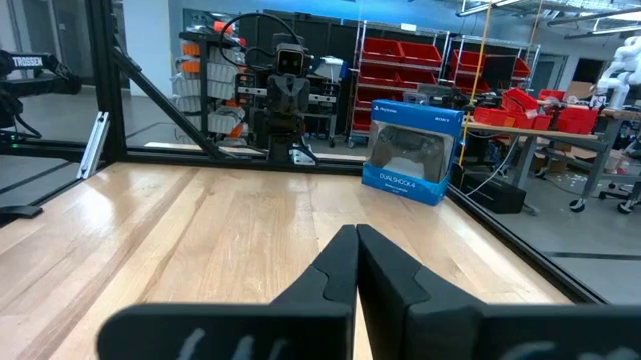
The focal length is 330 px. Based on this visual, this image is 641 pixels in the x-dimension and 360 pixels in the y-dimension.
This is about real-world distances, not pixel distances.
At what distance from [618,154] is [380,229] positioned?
140.68 inches

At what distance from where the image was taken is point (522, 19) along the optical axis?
4.60m

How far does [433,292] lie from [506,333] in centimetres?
2.6

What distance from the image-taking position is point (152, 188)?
0.59 metres

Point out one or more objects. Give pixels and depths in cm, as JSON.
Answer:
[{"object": "blue box", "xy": [413, 150], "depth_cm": 64.6}]

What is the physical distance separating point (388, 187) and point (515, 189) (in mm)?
2480

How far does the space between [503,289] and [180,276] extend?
1.265 ft

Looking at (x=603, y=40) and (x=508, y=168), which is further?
(x=603, y=40)

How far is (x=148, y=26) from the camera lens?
3644 mm

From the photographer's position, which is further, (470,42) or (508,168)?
(470,42)

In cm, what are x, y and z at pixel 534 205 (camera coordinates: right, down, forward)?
(192.4, 21.5, 291.2)

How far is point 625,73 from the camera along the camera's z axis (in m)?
2.39

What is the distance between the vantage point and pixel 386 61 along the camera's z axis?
12.007 ft

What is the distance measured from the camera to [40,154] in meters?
0.69

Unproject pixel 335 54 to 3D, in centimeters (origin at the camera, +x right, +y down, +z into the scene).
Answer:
(16.3, -146.7, 374.5)

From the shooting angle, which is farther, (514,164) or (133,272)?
(514,164)

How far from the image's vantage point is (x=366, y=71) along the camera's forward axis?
12.323ft

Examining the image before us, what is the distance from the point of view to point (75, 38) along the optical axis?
13.670 feet
